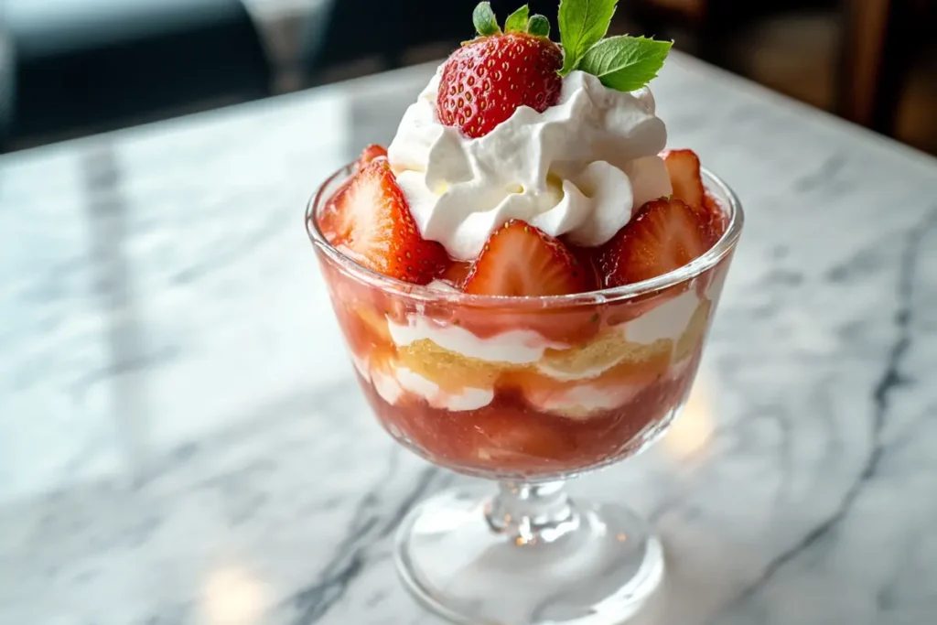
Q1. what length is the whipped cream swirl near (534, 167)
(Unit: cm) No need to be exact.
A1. 6 cm

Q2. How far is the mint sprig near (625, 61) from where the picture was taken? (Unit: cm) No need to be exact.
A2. 36 cm

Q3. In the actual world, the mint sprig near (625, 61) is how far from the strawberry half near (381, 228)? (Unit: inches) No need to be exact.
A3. 3 in

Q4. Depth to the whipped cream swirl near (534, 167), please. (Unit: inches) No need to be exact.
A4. 14 in

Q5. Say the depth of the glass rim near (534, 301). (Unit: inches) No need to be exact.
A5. 13 in

